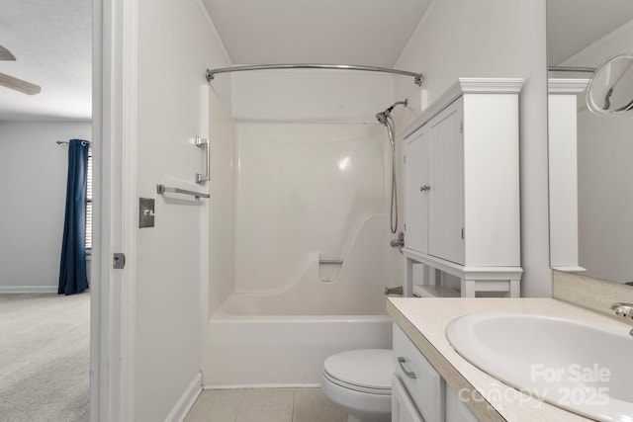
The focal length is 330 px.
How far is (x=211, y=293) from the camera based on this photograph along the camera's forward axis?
2.18 metres

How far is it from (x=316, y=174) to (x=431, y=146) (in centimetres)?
166

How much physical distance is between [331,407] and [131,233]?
1418 millimetres

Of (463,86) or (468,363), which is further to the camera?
(463,86)

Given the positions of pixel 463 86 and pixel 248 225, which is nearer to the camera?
pixel 463 86

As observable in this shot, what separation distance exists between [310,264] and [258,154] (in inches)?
43.0

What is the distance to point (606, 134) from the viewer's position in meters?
0.88

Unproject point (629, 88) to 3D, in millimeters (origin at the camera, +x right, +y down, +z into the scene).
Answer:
(767, -301, 814)

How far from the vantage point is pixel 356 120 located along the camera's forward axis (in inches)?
120

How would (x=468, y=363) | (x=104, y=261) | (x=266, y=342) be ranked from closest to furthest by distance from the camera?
(x=468, y=363) → (x=104, y=261) → (x=266, y=342)

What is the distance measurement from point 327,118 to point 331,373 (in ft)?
7.29

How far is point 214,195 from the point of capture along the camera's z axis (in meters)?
2.30

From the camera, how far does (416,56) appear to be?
232cm

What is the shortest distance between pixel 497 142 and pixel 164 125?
1.40m

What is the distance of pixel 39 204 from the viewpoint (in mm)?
4605

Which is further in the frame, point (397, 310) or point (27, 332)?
point (27, 332)

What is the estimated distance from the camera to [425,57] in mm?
2156

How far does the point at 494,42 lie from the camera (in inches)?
54.2

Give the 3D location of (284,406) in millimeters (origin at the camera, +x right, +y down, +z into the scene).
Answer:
(-179, 1091, 1852)

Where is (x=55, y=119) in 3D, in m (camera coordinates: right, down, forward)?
(-3.57, -1.26, 4.55)

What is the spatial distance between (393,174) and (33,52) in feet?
10.1

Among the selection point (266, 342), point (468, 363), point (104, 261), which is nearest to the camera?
point (468, 363)

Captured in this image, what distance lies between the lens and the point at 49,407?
73.7 inches
